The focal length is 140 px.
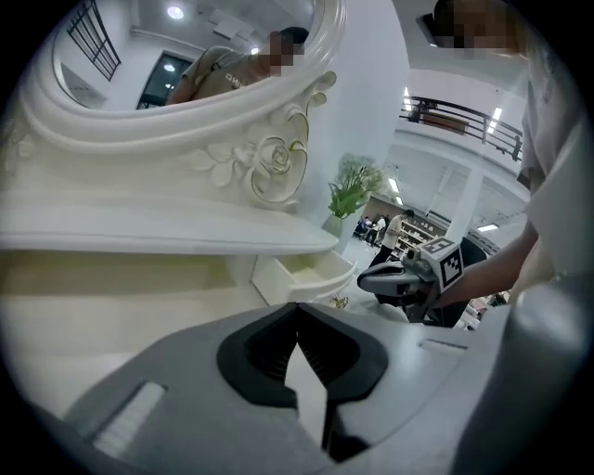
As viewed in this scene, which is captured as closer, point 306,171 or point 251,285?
point 251,285

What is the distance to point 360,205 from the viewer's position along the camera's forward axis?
12.45 inches

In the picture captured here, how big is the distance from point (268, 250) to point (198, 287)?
10.9 centimetres

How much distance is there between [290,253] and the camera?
0.533 ft

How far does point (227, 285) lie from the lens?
0.579 feet

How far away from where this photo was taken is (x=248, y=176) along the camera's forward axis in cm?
21.5

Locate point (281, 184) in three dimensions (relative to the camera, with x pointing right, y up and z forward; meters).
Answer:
(-0.028, 0.104, 0.272)

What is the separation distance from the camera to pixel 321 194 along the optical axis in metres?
0.366

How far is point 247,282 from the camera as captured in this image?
0.595 ft

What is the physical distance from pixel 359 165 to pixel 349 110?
7.10 inches

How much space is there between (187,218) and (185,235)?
0.038m

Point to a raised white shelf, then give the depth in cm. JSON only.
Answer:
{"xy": [168, 233], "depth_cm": 8.8}

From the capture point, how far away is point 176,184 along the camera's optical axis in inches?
5.98

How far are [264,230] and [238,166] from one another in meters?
0.117

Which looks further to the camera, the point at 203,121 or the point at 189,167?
the point at 189,167

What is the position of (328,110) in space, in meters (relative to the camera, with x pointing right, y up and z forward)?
(0.071, 0.274, 0.242)

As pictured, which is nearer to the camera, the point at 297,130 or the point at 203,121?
the point at 203,121

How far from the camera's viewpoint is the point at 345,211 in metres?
0.315
